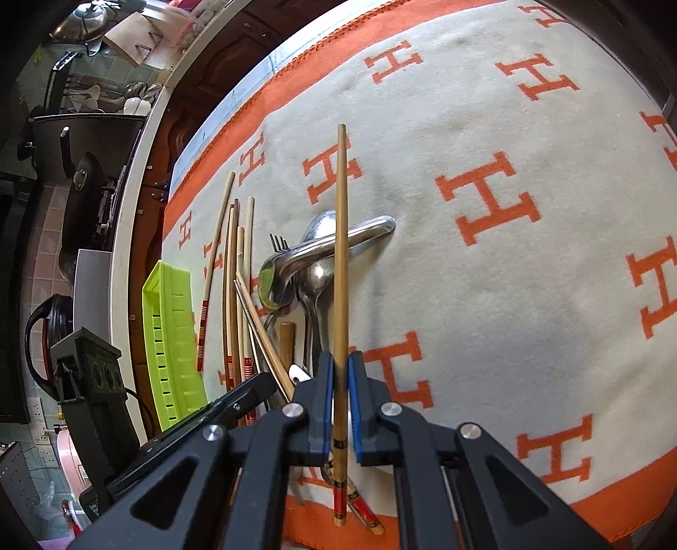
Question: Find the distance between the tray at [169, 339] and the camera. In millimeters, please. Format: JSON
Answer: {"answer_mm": 256}

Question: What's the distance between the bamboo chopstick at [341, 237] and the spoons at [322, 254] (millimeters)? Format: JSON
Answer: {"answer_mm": 28}

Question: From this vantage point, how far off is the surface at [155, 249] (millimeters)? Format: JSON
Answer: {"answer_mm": 467}

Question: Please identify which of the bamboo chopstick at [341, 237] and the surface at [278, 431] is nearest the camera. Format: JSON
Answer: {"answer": "surface at [278, 431]"}

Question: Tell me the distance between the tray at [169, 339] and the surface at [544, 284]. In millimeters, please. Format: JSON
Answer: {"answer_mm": 346}

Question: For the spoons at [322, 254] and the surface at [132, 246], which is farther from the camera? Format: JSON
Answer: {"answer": "surface at [132, 246]"}

